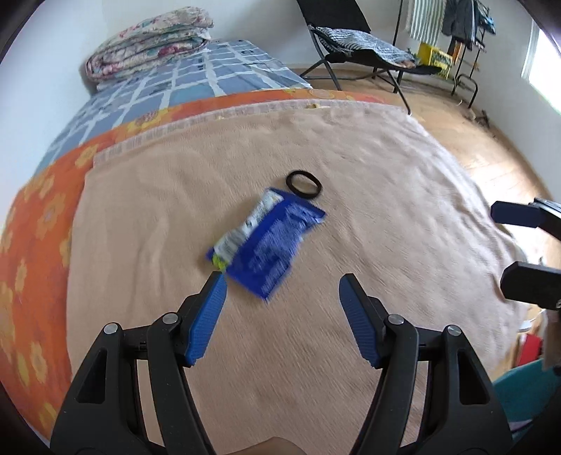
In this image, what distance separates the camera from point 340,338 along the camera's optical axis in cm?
15.2

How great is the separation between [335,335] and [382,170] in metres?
0.215

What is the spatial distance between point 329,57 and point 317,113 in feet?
2.900

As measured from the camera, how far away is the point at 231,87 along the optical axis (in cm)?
49.0

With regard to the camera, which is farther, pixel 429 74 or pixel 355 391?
pixel 429 74

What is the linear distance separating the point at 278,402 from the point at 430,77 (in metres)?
2.790

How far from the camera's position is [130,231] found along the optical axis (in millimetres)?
196

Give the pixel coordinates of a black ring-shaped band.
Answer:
(303,184)

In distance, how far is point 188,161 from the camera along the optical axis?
255mm

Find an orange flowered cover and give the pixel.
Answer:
(42, 217)

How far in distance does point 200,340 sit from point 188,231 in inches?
5.71

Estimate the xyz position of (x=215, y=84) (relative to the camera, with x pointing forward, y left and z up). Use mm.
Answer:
(511, 189, 393)

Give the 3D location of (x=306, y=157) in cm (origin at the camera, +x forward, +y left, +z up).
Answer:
(26.6, -3.2, 8.1)

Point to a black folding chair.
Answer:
(339, 14)

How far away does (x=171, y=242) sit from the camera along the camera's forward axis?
192 mm

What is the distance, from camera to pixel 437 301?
167 mm

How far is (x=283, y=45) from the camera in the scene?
1.258 m

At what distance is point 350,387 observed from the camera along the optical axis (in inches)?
5.06

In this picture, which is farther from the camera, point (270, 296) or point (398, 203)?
point (398, 203)

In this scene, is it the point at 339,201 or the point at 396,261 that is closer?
the point at 396,261
